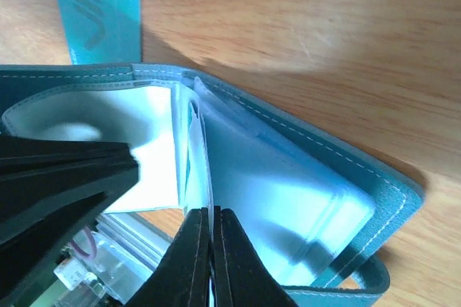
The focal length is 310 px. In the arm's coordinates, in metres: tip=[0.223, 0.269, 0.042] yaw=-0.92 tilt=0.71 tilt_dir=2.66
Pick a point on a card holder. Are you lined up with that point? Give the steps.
Card holder: pixel (2, 88)
Going straight down, the gripper lands at: (246, 182)
Offset right in the image ~ -0.087 m
Offset up in the image ~ 0.020 m
Image right, in the arm's axes = (cos(yaw), sin(yaw)) = (cos(-0.92), sin(-0.92)) = (0.606, -0.796)
Image up, in the arm's axes = (-sin(yaw), cos(yaw)) = (0.796, 0.606)
Move = offset right * image right + offset up * image up = -0.087 * (0.606, -0.796) + 0.020 * (0.796, 0.606) = (-0.037, 0.081) m
New position = tip + move = (0.223, 0.269) + (-0.037, 0.081) = (0.186, 0.350) m
Length of the move = sqrt((-0.037)**2 + 0.081**2) = 0.089 m
Lined up (within 0.02 m)? 0.089 >= 0.02, so no
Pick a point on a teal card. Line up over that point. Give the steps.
Teal card: pixel (100, 9)
Going straight down, the gripper lands at: (246, 182)
Offset right in the image ~ -0.081 m
Offset up in the image ~ 0.036 m
Image right, in the arm's axes = (cos(yaw), sin(yaw)) = (cos(-0.92), sin(-0.92)) = (0.606, -0.796)
Image up, in the arm's axes = (-sin(yaw), cos(yaw)) = (0.796, 0.606)
Move = offset right * image right + offset up * image up = -0.081 * (0.606, -0.796) + 0.036 * (0.796, 0.606) = (-0.020, 0.086) m
New position = tip + move = (0.223, 0.269) + (-0.020, 0.086) = (0.203, 0.355) m
Length of the move = sqrt((-0.020)**2 + 0.086**2) = 0.088 m
Lined up already (within 0.02 m)? 0.088 >= 0.02, so no
